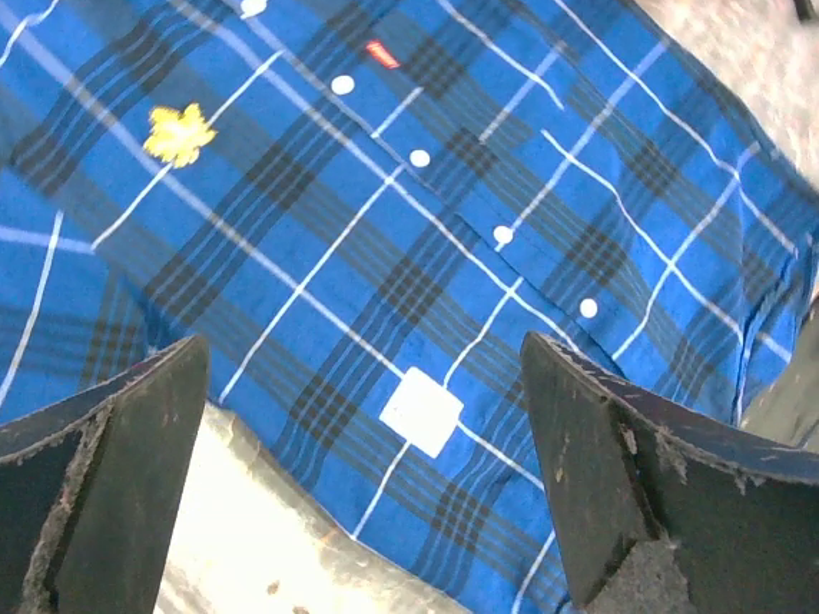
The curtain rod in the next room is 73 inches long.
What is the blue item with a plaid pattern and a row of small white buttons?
A plaid shirt
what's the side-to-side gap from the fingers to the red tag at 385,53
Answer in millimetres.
right 15
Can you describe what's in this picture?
A blue plaid button-up shirt lies spread on a pale surface with a white square, a yellow piece and a small red mark on it, while two dark gripper fingers reach in from the bottom.
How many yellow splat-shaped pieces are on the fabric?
There is one yellow piece.
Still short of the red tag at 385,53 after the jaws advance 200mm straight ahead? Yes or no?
yes
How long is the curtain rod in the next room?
73 inches
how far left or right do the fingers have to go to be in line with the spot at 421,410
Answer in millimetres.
right 39
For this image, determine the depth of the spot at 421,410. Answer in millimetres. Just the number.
395
